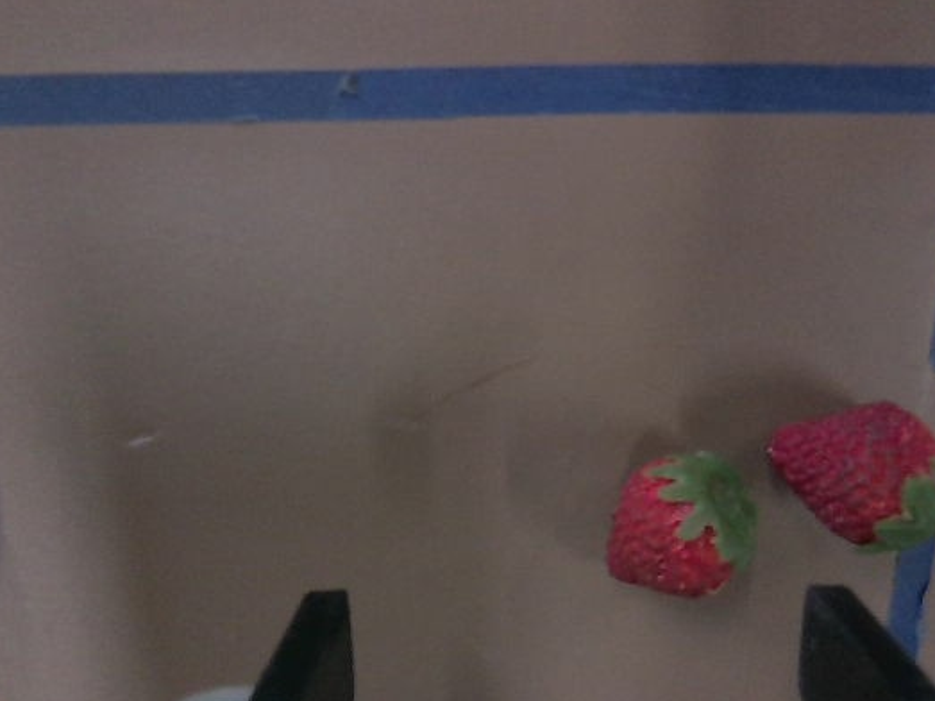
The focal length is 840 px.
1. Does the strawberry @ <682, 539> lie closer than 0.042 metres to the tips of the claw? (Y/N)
Y
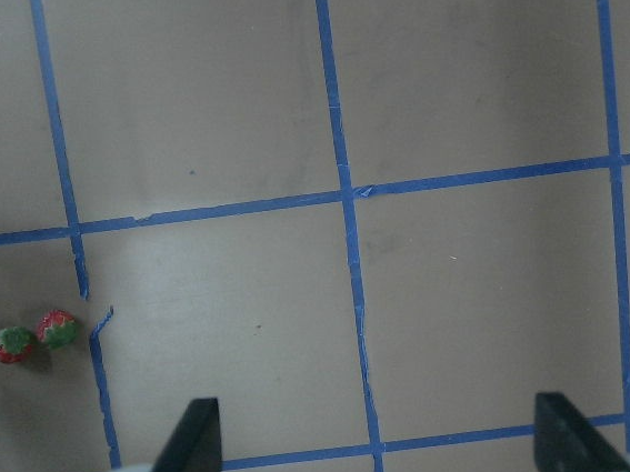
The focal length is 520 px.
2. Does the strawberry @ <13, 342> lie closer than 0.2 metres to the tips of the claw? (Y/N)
N
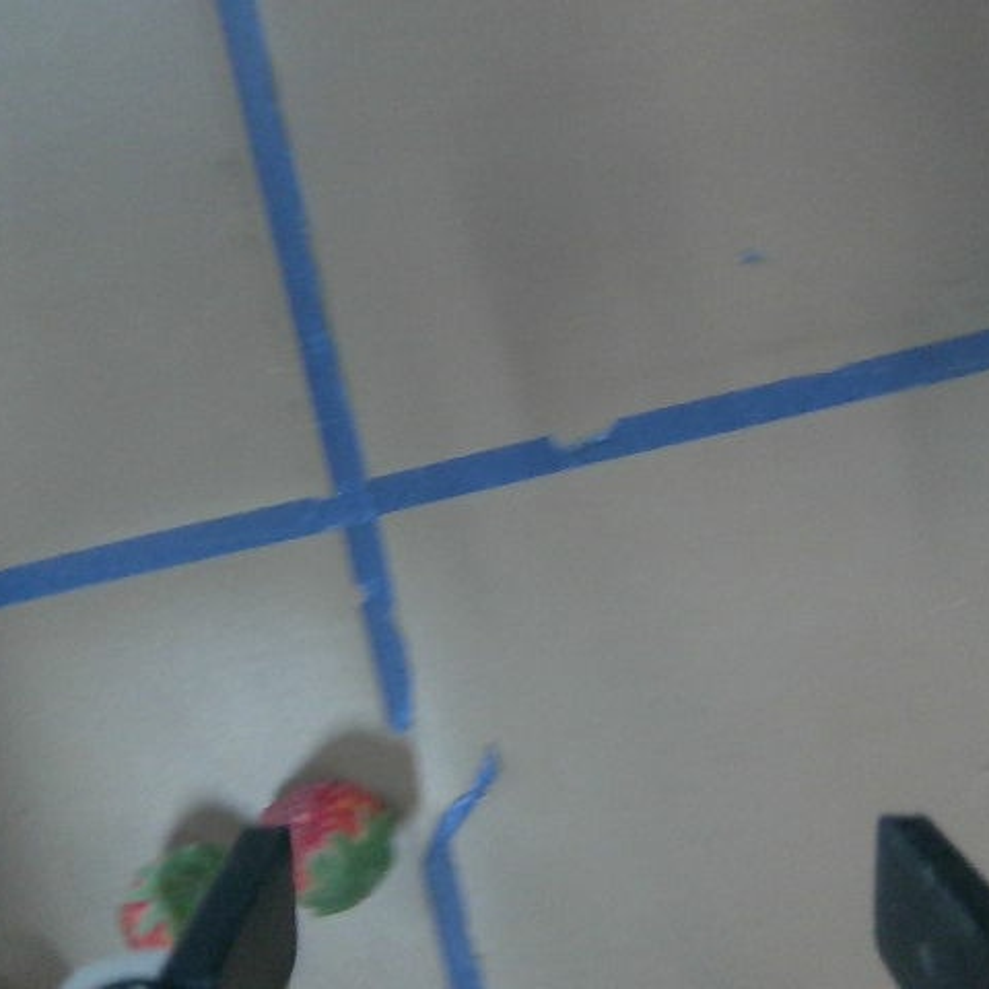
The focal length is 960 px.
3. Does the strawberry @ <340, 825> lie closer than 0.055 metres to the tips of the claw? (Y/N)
N
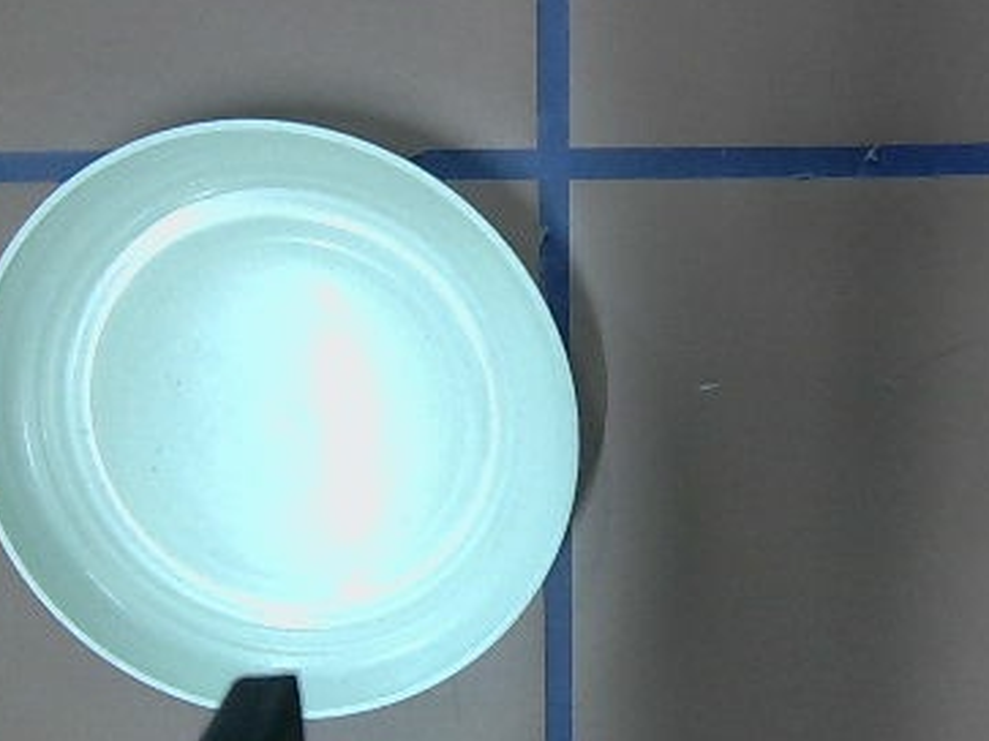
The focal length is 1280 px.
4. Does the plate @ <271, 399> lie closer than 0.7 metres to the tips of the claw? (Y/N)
Y
